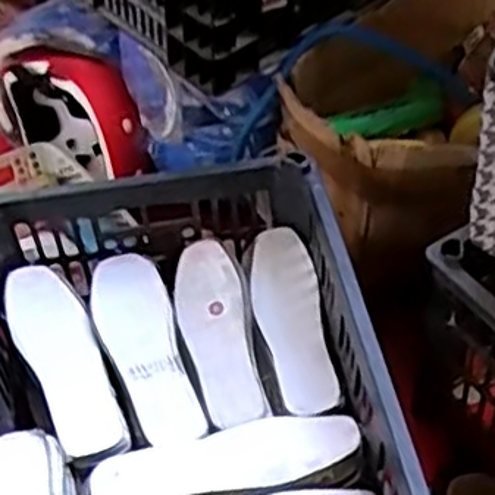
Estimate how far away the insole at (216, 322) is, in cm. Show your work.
Opposite edges: (198, 241), (235, 426)
Physical size ≈ 18.0 cm
Apparent size = sqrt((235 - 198)^2 + (426 - 241)^2) = 189 px
Focal length ≈ 880 px
Distance from the camera = focal length * physical size / apparent size = 880 * 18.0 / 189 = 83.8 cm
